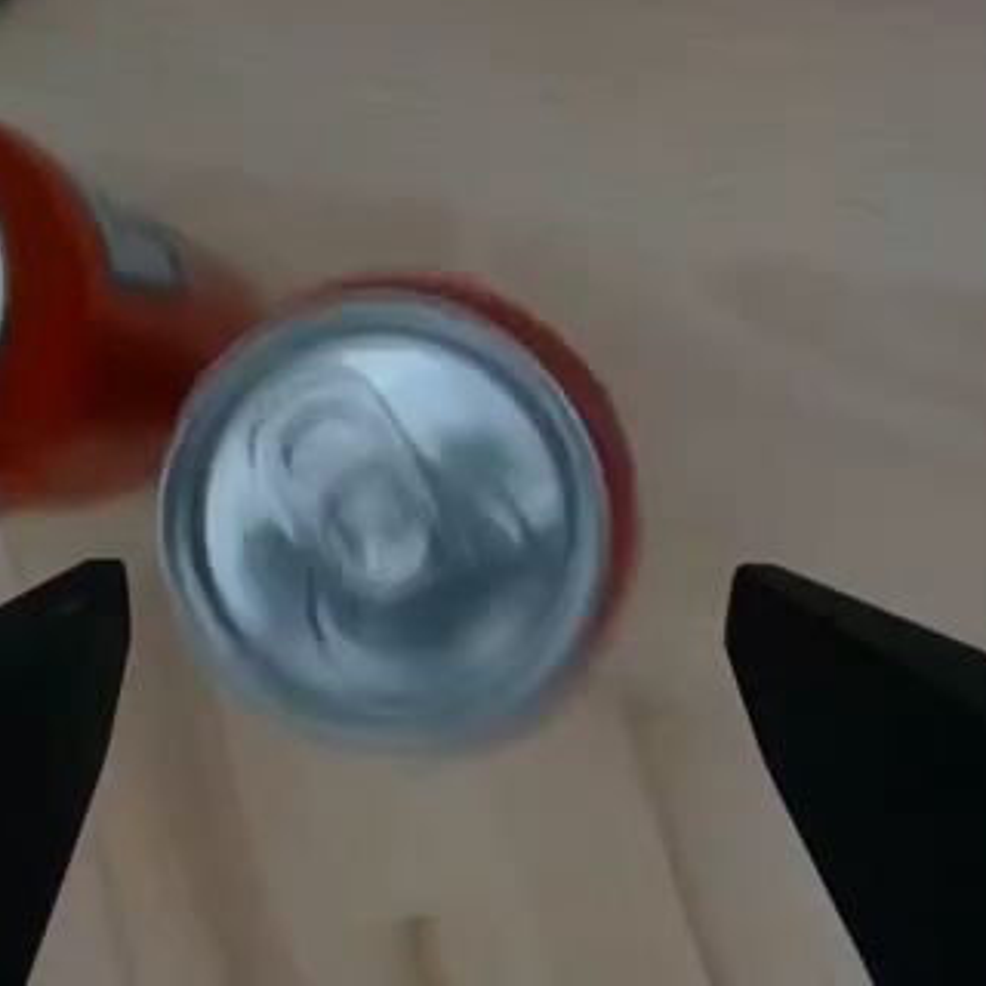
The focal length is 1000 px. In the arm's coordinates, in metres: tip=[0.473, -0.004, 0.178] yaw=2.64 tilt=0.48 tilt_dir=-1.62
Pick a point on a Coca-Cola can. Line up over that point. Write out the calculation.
Coca-Cola can: pixel (389, 519)
Where the gripper would land: (449, 609)
Gap right in the image ≈ -0.007 m
Gap up in the image ≈ 0.010 m
Image right, in the arm's axes = (cos(yaw), sin(yaw)) = (cos(2.64), sin(2.64)) = (-0.877, 0.481)
Image up, in the arm's axes = (-sin(yaw), cos(yaw)) = (-0.481, -0.877)
Move = gap right · image right + gap up · image up = -0.007 · (-0.877, 0.481) + 0.010 · (-0.481, -0.877) = (0.001, -0.012) m
Goal = tip + move = (0.473, -0.004) + (0.001, -0.012) = (0.474, -0.016) m
Length of the move = √(0.001² + (-0.012)²) = 0.012 m
Lined up already (within 0.02 m)? 0.012 < 0.02, so yes
